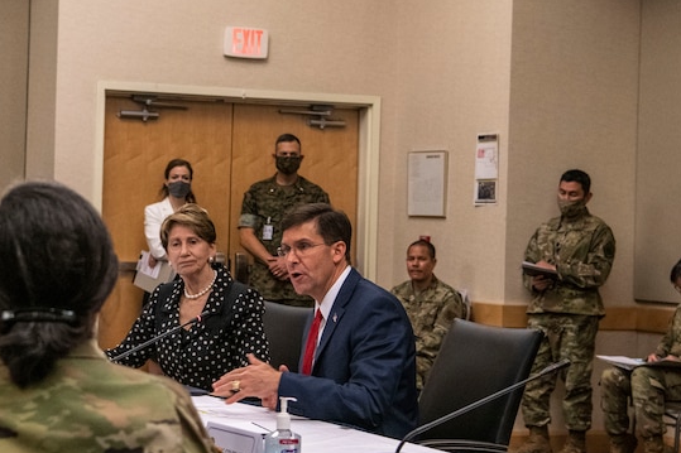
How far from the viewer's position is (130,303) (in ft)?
26.9

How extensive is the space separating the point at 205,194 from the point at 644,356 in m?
2.72

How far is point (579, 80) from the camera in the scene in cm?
807

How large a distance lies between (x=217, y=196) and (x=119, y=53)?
3.44 ft

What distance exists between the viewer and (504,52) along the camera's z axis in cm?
782

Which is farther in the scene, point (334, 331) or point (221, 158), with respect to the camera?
point (221, 158)

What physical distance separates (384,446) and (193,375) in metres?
1.29

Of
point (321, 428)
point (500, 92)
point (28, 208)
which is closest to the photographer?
point (28, 208)

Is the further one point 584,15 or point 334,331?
point 584,15

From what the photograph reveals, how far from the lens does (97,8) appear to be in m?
8.01

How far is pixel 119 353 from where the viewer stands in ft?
14.3

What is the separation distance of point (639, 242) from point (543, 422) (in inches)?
50.5

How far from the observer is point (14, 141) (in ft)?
27.8

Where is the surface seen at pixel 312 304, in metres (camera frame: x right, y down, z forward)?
(-0.16, 0.46, 8.26)

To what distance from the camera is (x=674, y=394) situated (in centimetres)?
708

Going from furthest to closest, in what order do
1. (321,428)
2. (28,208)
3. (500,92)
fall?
(500,92)
(321,428)
(28,208)

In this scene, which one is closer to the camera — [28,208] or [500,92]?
[28,208]

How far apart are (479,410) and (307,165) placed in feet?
14.9

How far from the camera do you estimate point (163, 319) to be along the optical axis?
15.5 ft

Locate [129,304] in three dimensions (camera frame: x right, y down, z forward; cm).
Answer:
(-123, 46, 819)

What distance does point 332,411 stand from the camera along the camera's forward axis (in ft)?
12.7

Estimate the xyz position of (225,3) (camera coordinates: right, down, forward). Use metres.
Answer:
(-0.68, -1.32, 8.32)

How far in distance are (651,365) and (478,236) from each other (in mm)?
1337
